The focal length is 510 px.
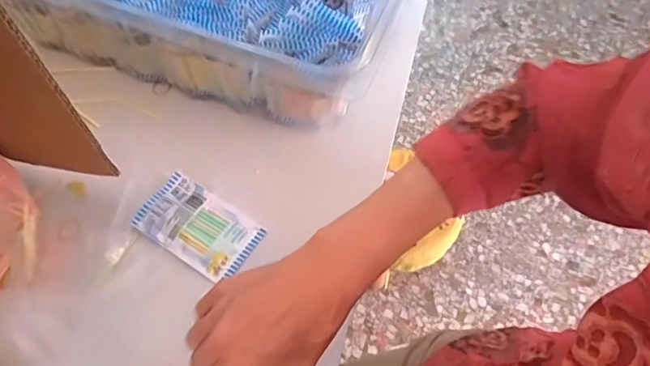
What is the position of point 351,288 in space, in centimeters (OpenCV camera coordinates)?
(1.7, 6.8, 32.6)

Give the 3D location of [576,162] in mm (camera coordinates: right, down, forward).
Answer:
(155, -13, 314)

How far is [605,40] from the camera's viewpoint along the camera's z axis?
1.70 metres

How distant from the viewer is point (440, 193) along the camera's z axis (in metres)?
0.35

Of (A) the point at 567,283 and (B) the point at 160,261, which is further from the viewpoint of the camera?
(A) the point at 567,283

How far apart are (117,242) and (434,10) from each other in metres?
1.46

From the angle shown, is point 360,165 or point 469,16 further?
point 469,16

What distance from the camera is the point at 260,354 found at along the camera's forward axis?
0.31 m

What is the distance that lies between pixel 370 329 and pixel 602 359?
846mm

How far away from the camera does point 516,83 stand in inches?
13.76

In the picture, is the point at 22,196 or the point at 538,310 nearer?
the point at 22,196

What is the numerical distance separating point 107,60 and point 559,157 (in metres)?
0.46

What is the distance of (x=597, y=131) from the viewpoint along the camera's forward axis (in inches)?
11.49

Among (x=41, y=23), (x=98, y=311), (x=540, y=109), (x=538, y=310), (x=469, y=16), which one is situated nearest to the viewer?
(x=540, y=109)

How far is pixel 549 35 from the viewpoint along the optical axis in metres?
1.64

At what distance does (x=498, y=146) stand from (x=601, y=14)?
173.4cm

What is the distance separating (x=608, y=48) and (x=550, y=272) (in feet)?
3.10

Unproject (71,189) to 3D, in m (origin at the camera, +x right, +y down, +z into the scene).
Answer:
(-0.239, 0.006, 0.481)

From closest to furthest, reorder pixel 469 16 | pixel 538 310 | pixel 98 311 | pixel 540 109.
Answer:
pixel 540 109
pixel 98 311
pixel 538 310
pixel 469 16

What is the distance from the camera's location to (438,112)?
1413mm

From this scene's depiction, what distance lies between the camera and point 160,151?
1.664ft

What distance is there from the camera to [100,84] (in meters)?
0.55

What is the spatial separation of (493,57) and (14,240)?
144.5cm
